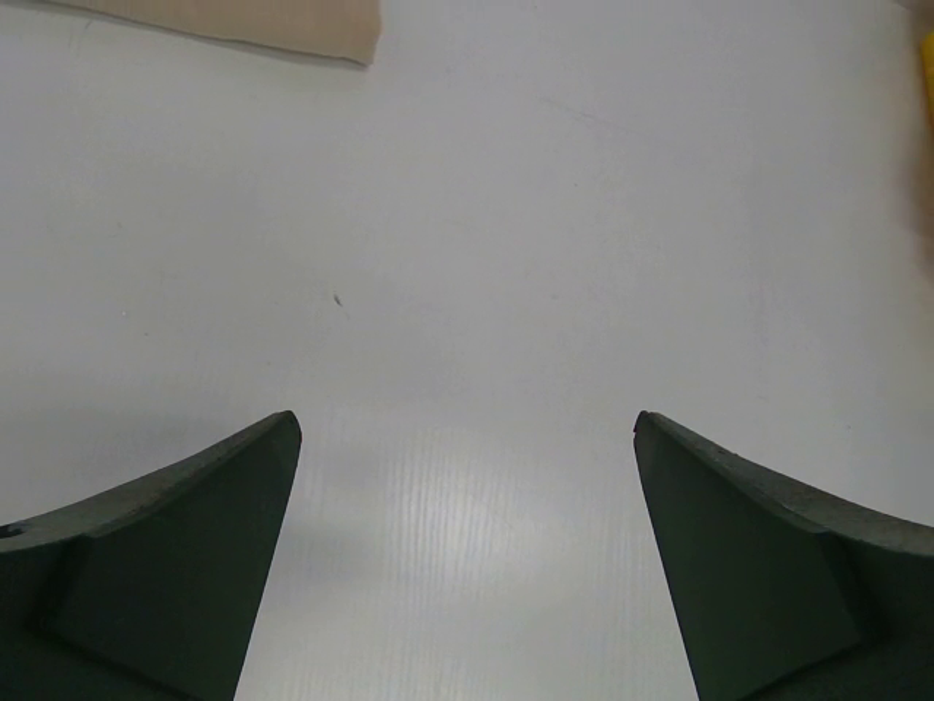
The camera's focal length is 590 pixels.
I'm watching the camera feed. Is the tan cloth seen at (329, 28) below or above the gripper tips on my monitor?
Above

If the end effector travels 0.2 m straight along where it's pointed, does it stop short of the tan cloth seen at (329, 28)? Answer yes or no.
Yes

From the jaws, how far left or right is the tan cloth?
Left by 0.073 m

